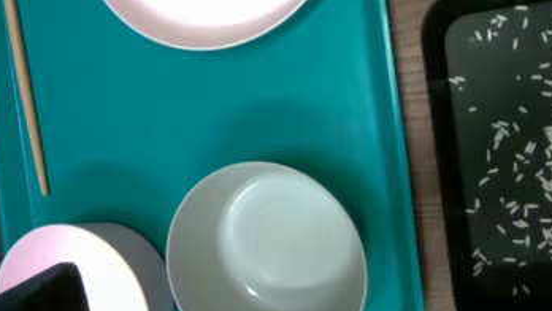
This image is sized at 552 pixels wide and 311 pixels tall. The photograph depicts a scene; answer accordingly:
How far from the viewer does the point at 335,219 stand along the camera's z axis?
32.2 cm

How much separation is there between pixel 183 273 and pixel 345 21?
181mm

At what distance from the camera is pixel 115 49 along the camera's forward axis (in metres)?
0.371

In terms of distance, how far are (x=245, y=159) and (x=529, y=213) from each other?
0.583 ft

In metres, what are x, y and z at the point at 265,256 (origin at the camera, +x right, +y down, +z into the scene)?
(-0.005, 0.064, 0.344)

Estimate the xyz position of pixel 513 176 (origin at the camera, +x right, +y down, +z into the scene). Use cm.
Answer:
(13.6, 1.3, 28.5)

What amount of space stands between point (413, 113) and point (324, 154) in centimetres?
6.2

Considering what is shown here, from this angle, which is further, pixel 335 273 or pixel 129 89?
pixel 129 89

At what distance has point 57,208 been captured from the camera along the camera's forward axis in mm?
405

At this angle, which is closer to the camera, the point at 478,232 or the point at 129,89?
the point at 478,232

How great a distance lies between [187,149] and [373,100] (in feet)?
0.434

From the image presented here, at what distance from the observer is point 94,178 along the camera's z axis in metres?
0.391

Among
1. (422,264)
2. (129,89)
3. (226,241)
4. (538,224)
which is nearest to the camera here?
(538,224)

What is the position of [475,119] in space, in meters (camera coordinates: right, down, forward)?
(0.116, -0.021, 0.288)

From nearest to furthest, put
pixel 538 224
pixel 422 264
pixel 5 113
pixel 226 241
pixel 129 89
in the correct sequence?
1. pixel 538 224
2. pixel 422 264
3. pixel 226 241
4. pixel 129 89
5. pixel 5 113

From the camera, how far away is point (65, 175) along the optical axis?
400mm

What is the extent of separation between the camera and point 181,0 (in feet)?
1.132

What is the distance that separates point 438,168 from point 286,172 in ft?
0.296

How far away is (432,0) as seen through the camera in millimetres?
288

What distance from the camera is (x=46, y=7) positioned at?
15.24 inches

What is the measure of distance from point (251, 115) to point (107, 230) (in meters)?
0.118

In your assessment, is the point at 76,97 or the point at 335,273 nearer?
the point at 335,273

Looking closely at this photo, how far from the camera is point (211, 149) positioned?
35.3 centimetres
